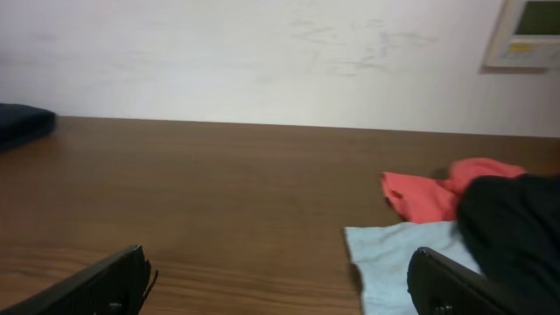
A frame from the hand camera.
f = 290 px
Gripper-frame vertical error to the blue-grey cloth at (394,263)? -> 15.2 centimetres down
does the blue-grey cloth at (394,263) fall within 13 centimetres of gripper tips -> no
